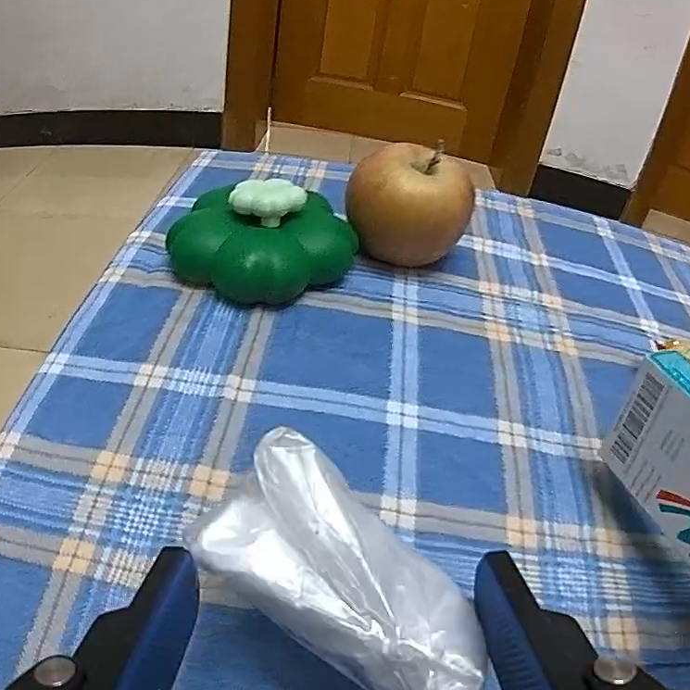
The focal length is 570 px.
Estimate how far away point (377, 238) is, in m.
0.285
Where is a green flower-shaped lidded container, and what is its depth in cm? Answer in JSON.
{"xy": [261, 245], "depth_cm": 25.7}
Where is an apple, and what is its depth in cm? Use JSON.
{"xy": [407, 205], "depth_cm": 26.9}
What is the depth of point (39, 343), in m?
1.028
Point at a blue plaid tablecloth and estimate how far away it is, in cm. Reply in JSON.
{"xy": [440, 375], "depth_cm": 24.9}
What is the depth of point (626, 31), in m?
1.225
